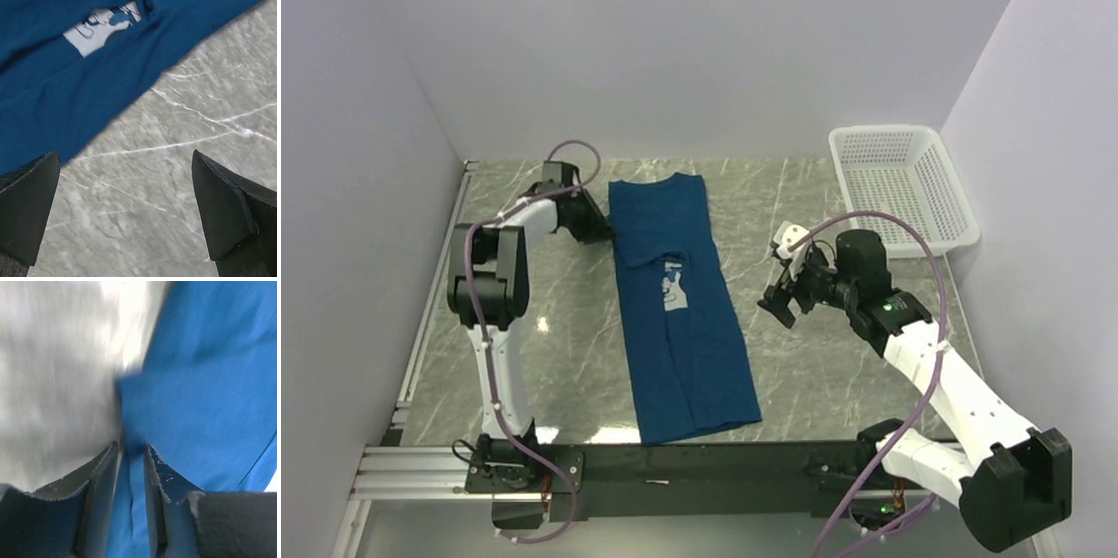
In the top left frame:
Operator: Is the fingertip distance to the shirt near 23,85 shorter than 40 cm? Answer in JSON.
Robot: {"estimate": true}
